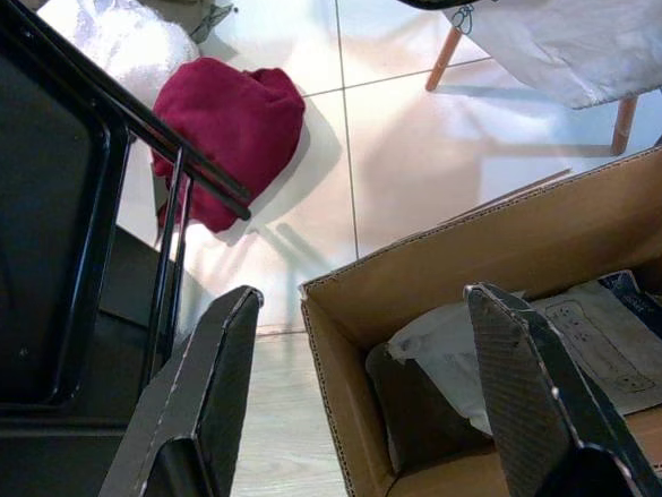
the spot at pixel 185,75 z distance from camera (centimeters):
79.7
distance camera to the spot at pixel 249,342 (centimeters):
9.8
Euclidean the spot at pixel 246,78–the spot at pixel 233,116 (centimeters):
8.1
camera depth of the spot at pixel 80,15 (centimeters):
80.0
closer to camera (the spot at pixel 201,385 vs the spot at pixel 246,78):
spot at pixel 201,385
